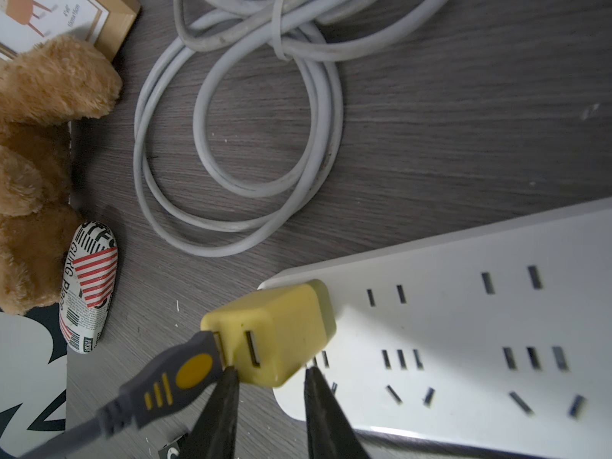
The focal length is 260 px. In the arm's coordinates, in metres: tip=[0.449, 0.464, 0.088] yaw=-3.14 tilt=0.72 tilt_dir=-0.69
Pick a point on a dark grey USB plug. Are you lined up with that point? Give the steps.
Dark grey USB plug: pixel (169, 381)
Spot straight below the gripper: (278, 378)
Error right in the picture ≈ -0.021 m
Error up in the picture ≈ 0.007 m
Picture right, in the arm's axes = (cos(yaw), sin(yaw)) = (cos(-3.14), sin(-3.14)) = (-1.000, -0.002)
Picture up, in the arm's axes = (-sin(yaw), cos(yaw)) = (0.002, -1.000)
Move = error right × picture right + error up × picture up = -0.021 × (-1.000, -0.002) + 0.007 × (0.002, -1.000) = (0.021, -0.007) m
New position = tip + move = (0.449, 0.464) + (0.021, -0.007) = (0.470, 0.457) m
Length of the move = √(0.021² + (-0.007)²) = 0.022 m
Lined up (within 0.02 m)? 0.022 ≥ 0.02, so no
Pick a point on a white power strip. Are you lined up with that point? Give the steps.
White power strip: pixel (480, 318)
Spot straight below the gripper: (278, 378)
Error right in the picture ≈ 0.061 m
Error up in the picture ≈ 0.023 m
Picture right, in the arm's axes = (cos(yaw), sin(yaw)) = (cos(-3.14), sin(-3.14)) = (-1.000, -0.002)
Picture up, in the arm's axes = (-sin(yaw), cos(yaw)) = (0.002, -1.000)
Move = error right × picture right + error up × picture up = 0.061 × (-1.000, -0.002) + 0.023 × (0.002, -1.000) = (-0.061, -0.023) m
New position = tip + move = (0.449, 0.464) + (-0.061, -0.023) = (0.388, 0.441) m
Length of the move = √((-0.061)² + (-0.023)²) = 0.065 m
Lined up (within 0.02 m)? 0.065 ≥ 0.02, so no
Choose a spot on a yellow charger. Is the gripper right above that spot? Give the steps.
Yellow charger: pixel (272, 330)
Spot straight below the gripper: (278, 378)
Error right in the picture ≈ 0.002 m
Error up in the picture ≈ 0.020 m
Picture right, in the arm's axes = (cos(yaw), sin(yaw)) = (cos(-3.14), sin(-3.14)) = (-1.000, -0.002)
Picture up, in the arm's axes = (-sin(yaw), cos(yaw)) = (0.002, -1.000)
Move = error right × picture right + error up × picture up = 0.002 × (-1.000, -0.002) + 0.020 × (0.002, -1.000) = (-0.002, -0.020) m
New position = tip + move = (0.449, 0.464) + (-0.002, -0.020) = (0.447, 0.444) m
Length of the move = √((-0.002)² + (-0.020)²) = 0.02010 m
Lined up (within 0.02 m)? 0.02010 ≥ 0.02, so no
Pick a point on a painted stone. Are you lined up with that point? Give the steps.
Painted stone: pixel (90, 286)
Spot straight below the gripper: (278, 378)
Error right in the picture ≈ -0.260 m
Error up in the picture ≈ -0.009 m (measured parallel to the ground, though from here the point appears above the landing spot)
Picture right, in the arm's axes = (cos(yaw), sin(yaw)) = (cos(-3.14), sin(-3.14)) = (-1.000, -0.002)
Picture up, in the arm's axes = (-sin(yaw), cos(yaw)) = (0.002, -1.000)
Move = error right × picture right + error up × picture up = -0.260 × (-1.000, -0.002) + (-0.009) × (0.002, -1.000) = (0.260, 0.010) m
New position = tip + move = (0.449, 0.464) + (0.260, 0.010) = (0.709, 0.474) m
Length of the move = √(0.260² + 0.010²) = 0.260 m
Lined up (within 0.02 m)? 0.260 ≥ 0.02, so no
